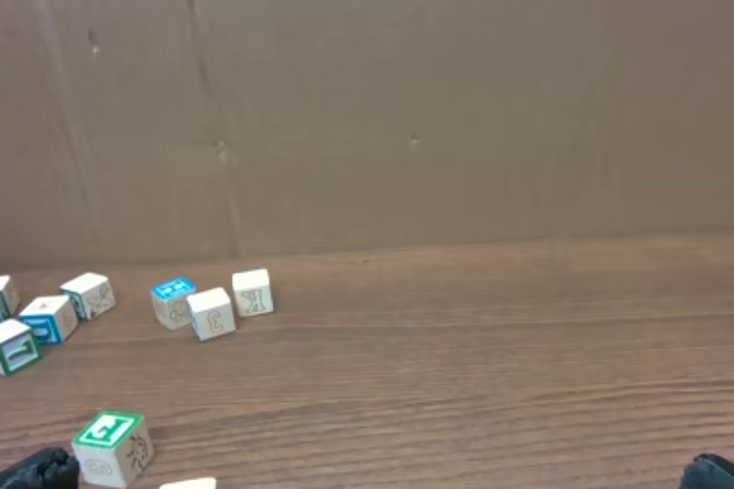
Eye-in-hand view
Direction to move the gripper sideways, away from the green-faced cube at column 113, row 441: right.
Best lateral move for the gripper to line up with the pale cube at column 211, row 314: left.
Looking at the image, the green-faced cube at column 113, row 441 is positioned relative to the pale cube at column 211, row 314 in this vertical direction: down.
